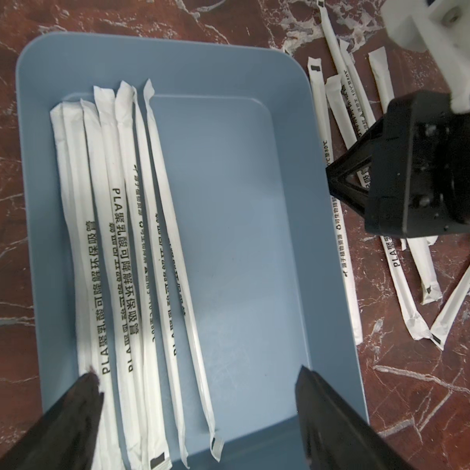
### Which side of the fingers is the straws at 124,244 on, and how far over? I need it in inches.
1.9 in to the left.

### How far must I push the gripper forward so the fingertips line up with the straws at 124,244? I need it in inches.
Around 3.5 in.

